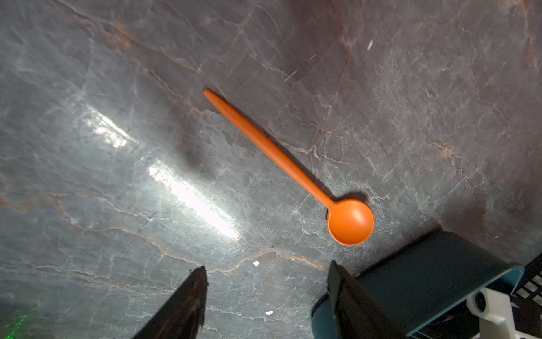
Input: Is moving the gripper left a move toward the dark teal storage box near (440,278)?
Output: No.
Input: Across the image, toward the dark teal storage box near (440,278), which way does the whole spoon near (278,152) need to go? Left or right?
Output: Right.
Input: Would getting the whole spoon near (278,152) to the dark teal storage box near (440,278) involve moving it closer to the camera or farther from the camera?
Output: Farther.
